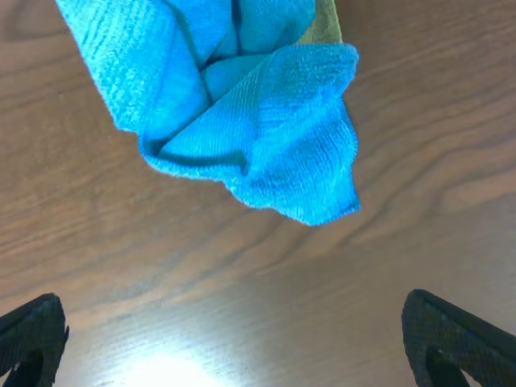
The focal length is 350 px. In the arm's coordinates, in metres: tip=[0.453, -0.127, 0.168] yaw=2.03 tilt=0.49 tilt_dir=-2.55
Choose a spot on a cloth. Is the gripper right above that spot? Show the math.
Cloth: at (224, 92)
Going straight down, the gripper lands at: (243, 251)
Gap right in the picture ≈ -0.010 m
Gap up in the picture ≈ 0.101 m
Picture right, in the arm's axes = (cos(yaw), sin(yaw)) = (cos(2.03), sin(2.03)) = (-0.443, 0.896)
Picture up, in the arm's axes = (-sin(yaw), cos(yaw)) = (-0.896, -0.443)
Move = gap right · picture right + gap up · picture up = -0.010 · (-0.443, 0.896) + 0.101 · (-0.896, -0.443) = (-0.086, -0.054) m
Target = tip + move = (0.453, -0.127) + (-0.086, -0.054) = (0.367, -0.181) m
Length of the move = √((-0.086)² + (-0.054)²) = 0.102 m
Lined up (within 0.02 m)? 0.102 ≥ 0.02, so no
